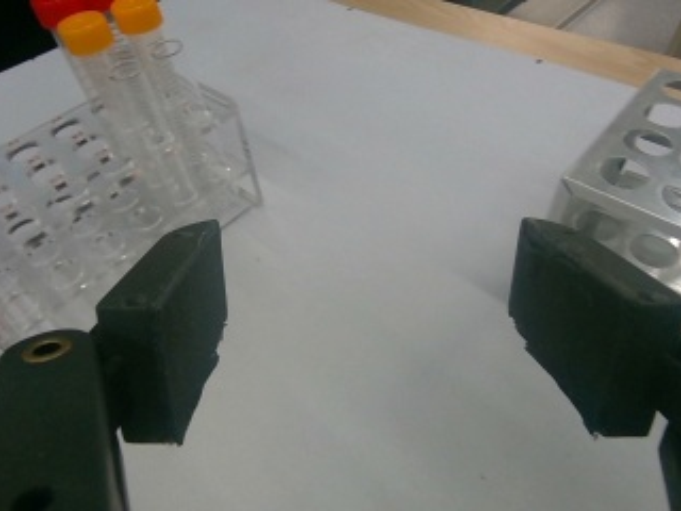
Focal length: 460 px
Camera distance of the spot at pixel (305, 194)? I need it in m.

0.296 metres

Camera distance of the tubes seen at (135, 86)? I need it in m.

0.223 metres

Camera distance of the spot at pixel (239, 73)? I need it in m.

0.399 metres

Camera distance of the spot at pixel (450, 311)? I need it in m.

0.232 metres

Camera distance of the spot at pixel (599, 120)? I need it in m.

0.320 metres

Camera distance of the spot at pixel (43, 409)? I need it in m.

0.056 metres

